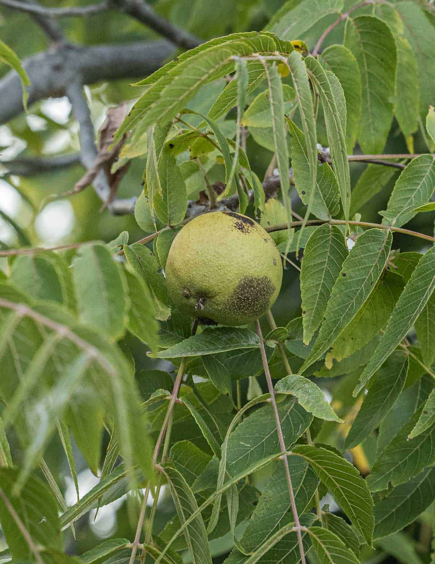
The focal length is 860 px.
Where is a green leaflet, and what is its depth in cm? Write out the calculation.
Pixel: (306, 127)
Edges: (296, 51), (296, 254)
Size in pixels = 254 - 51 = 203 px
Physical size ≈ 9.4 cm
Depth = focal length · physical size / size in pixels = 860 · 9.4 / 203 = 39.8 cm
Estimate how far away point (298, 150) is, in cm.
46.9
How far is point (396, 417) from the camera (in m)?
0.568
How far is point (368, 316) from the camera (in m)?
0.492
